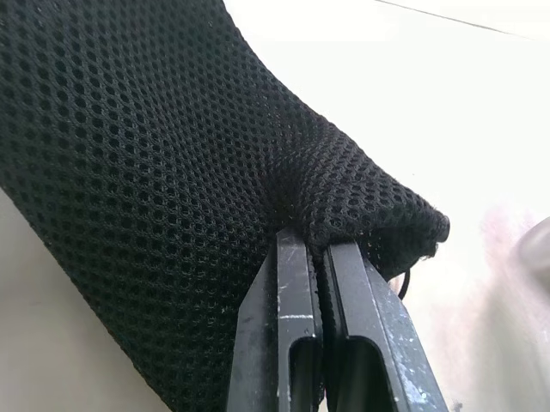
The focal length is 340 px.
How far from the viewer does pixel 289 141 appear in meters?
0.114

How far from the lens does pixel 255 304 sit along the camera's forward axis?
64mm

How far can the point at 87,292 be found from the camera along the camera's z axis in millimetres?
79

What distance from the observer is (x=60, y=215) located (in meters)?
0.078

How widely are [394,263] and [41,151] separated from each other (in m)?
0.092

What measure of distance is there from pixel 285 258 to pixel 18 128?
0.068 meters

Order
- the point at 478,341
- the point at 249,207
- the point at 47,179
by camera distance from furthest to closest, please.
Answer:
the point at 478,341
the point at 249,207
the point at 47,179

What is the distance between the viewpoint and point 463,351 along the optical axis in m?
0.159

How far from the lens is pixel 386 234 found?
8.5 cm

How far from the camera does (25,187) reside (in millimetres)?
77

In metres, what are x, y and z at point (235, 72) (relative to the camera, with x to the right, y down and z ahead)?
(-0.014, -0.049, 0.122)

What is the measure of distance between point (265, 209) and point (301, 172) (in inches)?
0.68

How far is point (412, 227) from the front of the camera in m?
0.086

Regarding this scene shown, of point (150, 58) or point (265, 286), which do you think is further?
point (150, 58)

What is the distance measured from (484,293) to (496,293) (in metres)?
0.011

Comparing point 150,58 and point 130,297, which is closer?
point 130,297

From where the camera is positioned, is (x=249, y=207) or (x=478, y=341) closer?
(x=249, y=207)

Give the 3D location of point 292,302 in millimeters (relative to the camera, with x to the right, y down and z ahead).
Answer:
(3, 17, 62)

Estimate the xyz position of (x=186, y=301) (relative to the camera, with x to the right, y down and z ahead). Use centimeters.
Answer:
(-2.1, 2.2, 8.1)

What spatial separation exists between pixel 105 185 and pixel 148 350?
1.55 inches

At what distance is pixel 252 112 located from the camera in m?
0.120

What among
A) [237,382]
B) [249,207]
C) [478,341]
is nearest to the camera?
[237,382]

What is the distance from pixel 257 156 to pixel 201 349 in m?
0.063
